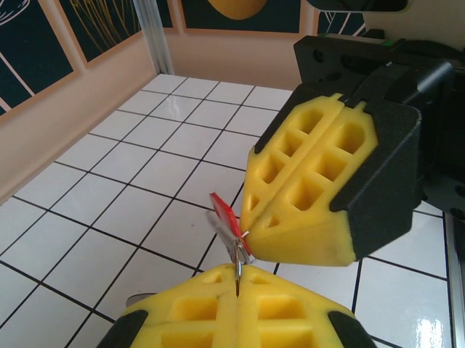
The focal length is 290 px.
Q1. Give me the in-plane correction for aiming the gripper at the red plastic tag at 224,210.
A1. Left: 5 millimeters / up: 1 millimeter.

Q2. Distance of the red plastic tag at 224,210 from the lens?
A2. 129 millimeters.

